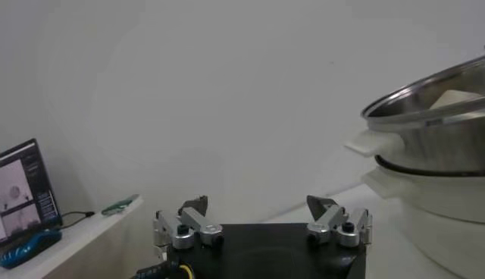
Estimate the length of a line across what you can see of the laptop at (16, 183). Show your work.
Actual size ≈ 22.9 cm
Endpoints: (6, 150), (30, 229)
Apparent size = sqrt((30 - 6)^2 + (229 - 150)^2) = 83 px
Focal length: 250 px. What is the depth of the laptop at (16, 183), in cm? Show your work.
Distance from the camera = focal length * actual size / apparent size = 250 * 22.9 / 83 = 69.0 cm
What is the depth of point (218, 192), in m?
0.71
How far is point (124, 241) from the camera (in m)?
0.77
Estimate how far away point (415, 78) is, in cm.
62.1
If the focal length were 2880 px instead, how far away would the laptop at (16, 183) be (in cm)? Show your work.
Distance from the camera = focal length * actual size / apparent size = 2880 * 22.9 / 83 = 794.6 cm
